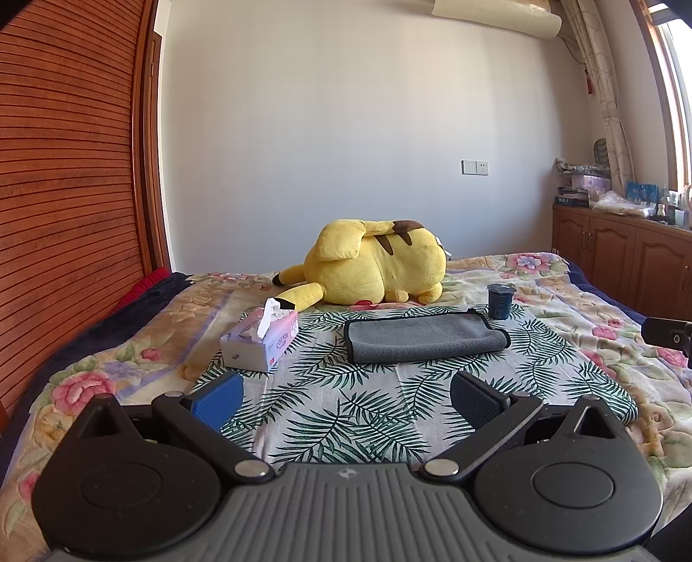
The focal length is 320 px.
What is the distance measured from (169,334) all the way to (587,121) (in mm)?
2602

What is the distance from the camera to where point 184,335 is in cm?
63.8

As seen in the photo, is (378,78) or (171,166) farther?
(171,166)

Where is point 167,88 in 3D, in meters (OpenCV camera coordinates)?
(-1.173, -1.358, 1.485)

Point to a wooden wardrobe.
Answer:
[65, 195]

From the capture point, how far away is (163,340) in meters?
0.604

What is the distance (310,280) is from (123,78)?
0.870 m

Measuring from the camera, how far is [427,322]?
64.4cm

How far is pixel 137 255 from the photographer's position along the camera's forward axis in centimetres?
81.9

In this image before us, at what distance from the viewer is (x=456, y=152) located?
166.7 centimetres

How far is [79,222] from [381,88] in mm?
1649

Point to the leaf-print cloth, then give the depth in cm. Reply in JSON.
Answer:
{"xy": [346, 402], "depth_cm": 42.5}

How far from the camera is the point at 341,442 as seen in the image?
1.130 feet

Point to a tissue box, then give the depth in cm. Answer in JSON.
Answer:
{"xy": [261, 346], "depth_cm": 48.7}

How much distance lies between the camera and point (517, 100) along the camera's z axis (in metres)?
1.529

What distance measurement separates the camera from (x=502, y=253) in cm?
185.8

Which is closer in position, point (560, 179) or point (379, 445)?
point (379, 445)

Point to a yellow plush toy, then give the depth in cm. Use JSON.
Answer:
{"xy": [372, 268], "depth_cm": 82.3}

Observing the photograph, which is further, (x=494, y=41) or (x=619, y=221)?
(x=494, y=41)

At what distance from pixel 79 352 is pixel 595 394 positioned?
907mm

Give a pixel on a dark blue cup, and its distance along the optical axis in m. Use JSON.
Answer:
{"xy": [501, 301], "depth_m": 0.647}

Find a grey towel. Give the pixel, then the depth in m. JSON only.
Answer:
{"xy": [422, 337], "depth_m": 0.581}

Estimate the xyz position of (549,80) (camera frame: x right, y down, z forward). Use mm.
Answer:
(1330, -1460, 1454)
